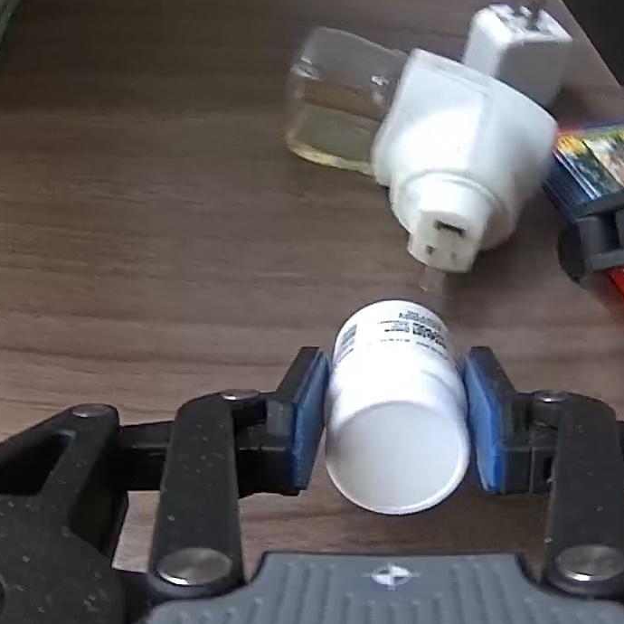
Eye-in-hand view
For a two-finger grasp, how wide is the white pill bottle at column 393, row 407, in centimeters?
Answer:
2.7 cm.
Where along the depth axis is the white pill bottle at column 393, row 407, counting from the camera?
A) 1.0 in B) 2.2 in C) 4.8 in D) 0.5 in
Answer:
C) 4.8 in
